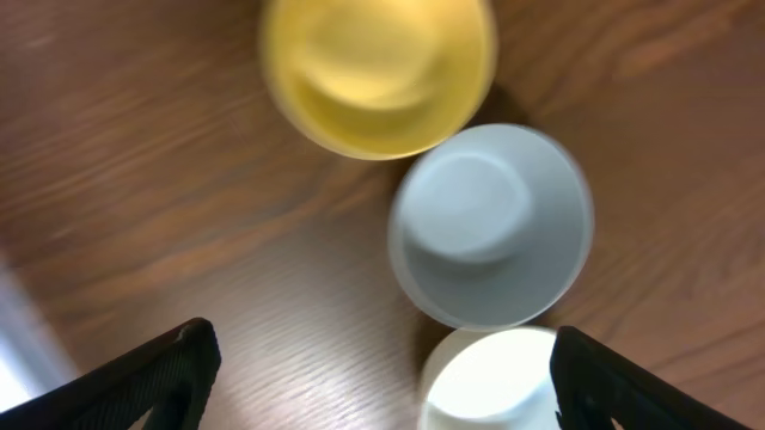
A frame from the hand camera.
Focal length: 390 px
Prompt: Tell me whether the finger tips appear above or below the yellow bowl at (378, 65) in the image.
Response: Below

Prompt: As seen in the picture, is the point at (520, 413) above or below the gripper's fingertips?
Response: Below

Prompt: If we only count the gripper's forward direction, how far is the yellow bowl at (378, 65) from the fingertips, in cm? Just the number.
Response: 19.2

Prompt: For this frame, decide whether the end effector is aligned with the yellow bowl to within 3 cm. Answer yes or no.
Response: No

